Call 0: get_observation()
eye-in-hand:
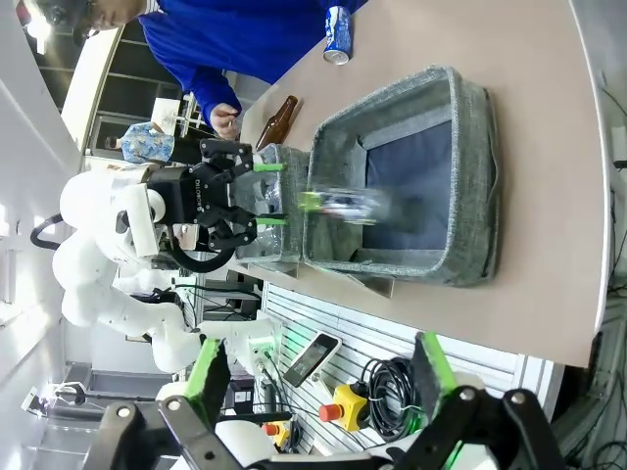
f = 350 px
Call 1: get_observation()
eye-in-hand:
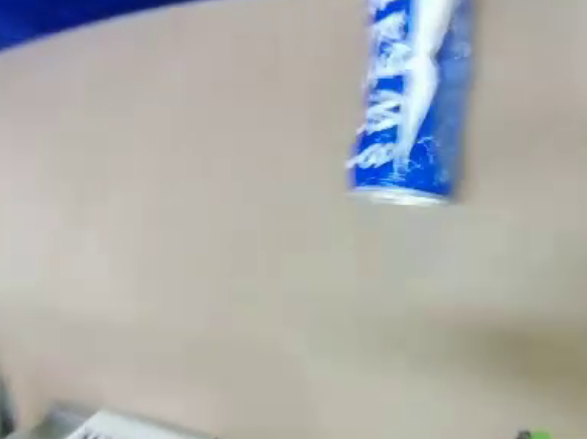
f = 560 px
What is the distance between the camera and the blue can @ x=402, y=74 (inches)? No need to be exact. roughly 10 in
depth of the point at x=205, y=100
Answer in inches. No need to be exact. roughly 15 in
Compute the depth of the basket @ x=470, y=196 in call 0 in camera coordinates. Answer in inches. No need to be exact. roughly 12 in
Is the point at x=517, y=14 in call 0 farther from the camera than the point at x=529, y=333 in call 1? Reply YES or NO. YES
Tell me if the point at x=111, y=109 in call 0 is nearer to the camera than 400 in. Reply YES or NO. YES
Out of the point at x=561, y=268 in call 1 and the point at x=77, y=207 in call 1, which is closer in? the point at x=561, y=268 in call 1
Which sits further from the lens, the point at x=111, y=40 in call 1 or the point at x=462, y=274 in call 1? the point at x=111, y=40 in call 1
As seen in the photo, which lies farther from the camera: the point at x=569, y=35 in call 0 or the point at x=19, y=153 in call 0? the point at x=19, y=153 in call 0
